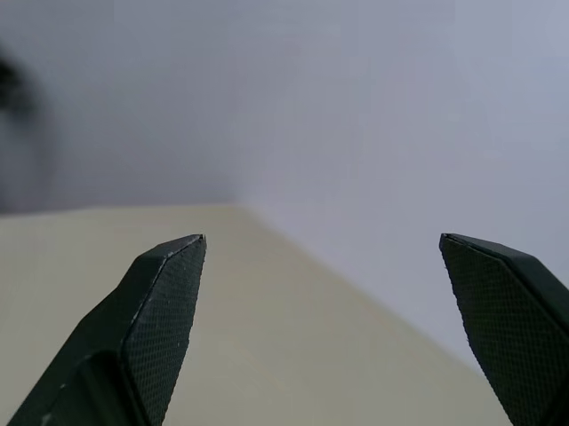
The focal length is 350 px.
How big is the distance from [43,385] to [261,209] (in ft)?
2.425

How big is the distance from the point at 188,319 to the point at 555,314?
0.076 m

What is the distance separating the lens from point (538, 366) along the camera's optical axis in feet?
0.211

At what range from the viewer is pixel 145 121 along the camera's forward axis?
862 millimetres

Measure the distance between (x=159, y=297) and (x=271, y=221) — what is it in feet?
2.326

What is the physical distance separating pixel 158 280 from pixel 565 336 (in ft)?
0.243

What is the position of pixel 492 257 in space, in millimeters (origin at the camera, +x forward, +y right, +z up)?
(78, 47, -10)

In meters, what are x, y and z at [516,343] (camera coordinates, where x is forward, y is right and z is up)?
(0.070, 0.047, -0.026)

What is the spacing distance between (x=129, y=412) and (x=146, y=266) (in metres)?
0.027

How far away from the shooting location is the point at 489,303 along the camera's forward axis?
7.9 cm

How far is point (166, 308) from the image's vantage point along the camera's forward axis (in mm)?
73

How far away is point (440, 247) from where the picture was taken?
0.106 metres

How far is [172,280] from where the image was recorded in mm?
77

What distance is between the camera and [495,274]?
7.6 centimetres

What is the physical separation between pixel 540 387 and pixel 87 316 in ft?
0.275

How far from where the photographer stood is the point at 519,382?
0.228ft

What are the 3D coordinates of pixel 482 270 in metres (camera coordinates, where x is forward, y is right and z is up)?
(0.082, 0.047, -0.013)

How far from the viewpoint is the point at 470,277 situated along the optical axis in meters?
0.088
